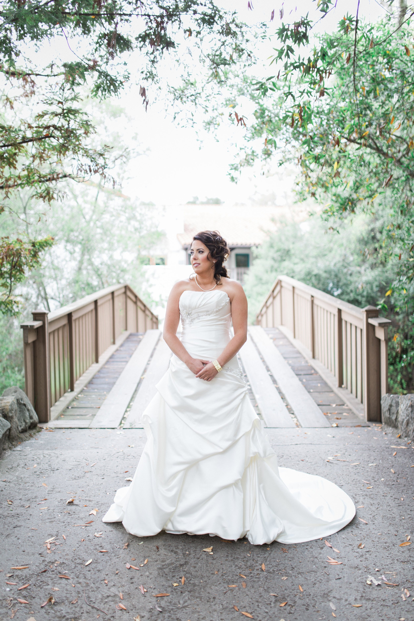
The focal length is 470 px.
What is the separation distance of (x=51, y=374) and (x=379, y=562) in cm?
410

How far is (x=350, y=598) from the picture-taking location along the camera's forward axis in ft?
7.48

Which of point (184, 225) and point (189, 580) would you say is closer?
point (189, 580)

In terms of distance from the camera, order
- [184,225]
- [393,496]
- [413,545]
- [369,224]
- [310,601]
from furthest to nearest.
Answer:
[184,225] → [369,224] → [393,496] → [413,545] → [310,601]

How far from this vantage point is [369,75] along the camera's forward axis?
512cm

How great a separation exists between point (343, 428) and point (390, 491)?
1546 mm

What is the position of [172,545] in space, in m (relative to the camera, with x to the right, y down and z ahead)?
(-0.20, 1.38, 2.78)

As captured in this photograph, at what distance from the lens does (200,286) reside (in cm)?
323

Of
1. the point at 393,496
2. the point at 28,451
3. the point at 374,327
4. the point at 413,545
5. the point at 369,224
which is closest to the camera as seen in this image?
the point at 413,545

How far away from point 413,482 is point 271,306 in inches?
332

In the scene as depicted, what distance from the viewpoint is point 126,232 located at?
559 inches

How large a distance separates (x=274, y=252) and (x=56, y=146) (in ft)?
40.3

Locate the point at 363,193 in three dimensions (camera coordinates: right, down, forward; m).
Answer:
(2.16, -1.61, 6.49)

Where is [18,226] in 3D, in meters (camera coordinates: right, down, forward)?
(-4.73, -2.11, 11.84)

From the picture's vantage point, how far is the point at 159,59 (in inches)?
187

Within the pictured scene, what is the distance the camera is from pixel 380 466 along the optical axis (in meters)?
3.93

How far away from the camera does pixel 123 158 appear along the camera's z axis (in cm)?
1291

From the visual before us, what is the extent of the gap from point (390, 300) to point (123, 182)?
25.8 feet

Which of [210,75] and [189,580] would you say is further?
[210,75]

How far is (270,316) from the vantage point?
12094mm

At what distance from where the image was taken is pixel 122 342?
932 cm

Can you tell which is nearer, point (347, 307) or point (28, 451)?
point (28, 451)

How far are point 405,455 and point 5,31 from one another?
514cm
